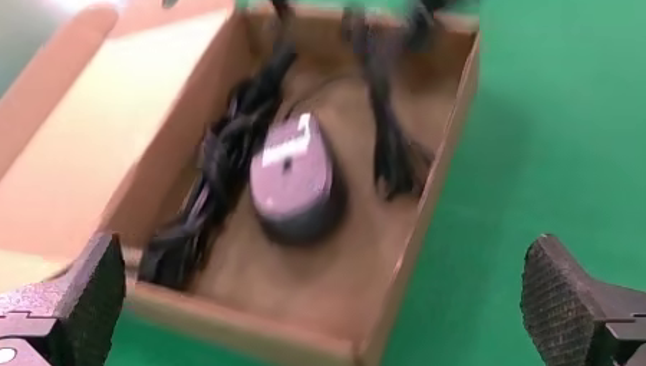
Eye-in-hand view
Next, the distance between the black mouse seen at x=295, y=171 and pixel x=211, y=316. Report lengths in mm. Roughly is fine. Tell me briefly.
Roughly 103 mm in a straight line.
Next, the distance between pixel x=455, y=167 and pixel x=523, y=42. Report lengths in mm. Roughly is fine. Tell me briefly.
Roughly 108 mm in a straight line.
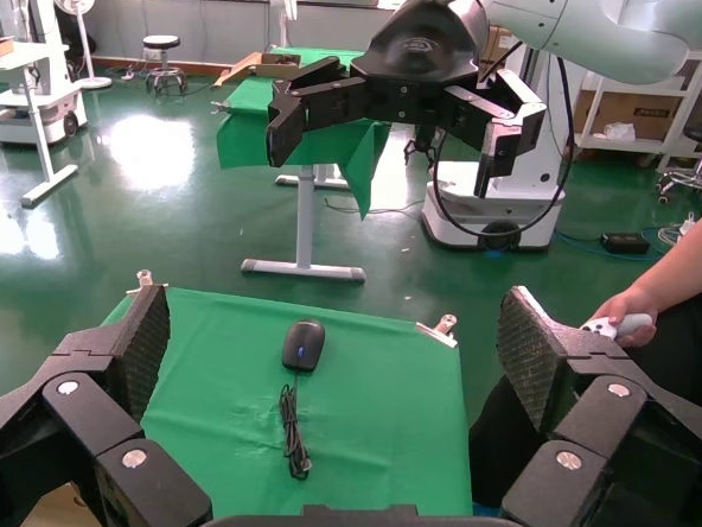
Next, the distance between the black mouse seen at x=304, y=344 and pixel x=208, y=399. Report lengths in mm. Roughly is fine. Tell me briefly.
Roughly 170 mm in a straight line.
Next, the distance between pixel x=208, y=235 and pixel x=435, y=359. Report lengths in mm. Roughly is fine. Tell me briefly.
Roughly 1649 mm in a straight line.
